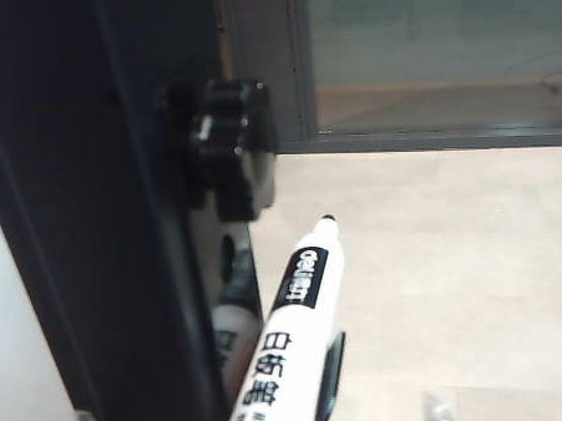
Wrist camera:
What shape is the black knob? Round with a lobed edge
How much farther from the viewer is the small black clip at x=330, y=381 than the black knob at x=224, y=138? 2.9cm
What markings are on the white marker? It has a black band with a white brand name and large black Chinese characters along its body.
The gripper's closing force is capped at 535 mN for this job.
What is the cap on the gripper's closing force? 535 mN
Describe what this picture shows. A white marker points up beside a dark upright panel with a black knob, with a pale floor and a glass panel in a dark frame behind.
